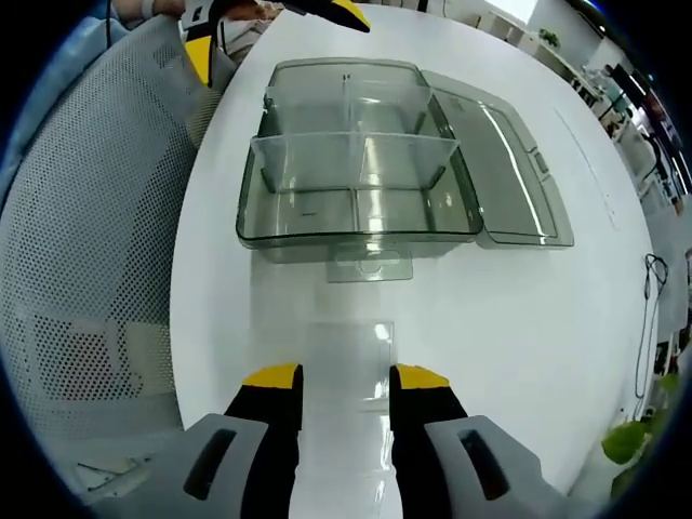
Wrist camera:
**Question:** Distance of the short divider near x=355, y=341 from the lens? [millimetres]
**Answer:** Roughly 127 millimetres.

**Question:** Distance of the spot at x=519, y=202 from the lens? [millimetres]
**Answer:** Roughly 126 millimetres.

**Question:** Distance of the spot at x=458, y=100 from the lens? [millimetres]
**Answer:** Roughly 148 millimetres.

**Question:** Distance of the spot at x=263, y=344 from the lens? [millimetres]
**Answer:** Roughly 124 millimetres.

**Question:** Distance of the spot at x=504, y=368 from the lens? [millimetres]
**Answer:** Roughly 123 millimetres.

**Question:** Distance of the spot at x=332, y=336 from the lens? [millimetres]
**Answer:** Roughly 127 millimetres.

